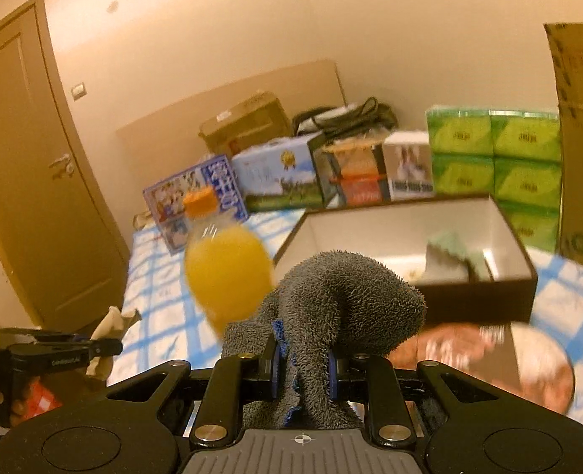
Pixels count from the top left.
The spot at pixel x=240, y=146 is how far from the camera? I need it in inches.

55.3 inches.

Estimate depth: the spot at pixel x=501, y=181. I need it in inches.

18.6 inches.

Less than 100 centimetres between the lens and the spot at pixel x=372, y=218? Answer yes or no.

Yes.

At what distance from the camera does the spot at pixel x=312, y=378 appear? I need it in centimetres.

9.7 centimetres.

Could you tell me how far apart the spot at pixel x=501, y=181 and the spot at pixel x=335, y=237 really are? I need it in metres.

0.338 metres.

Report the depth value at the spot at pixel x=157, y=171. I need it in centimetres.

159.5 centimetres.

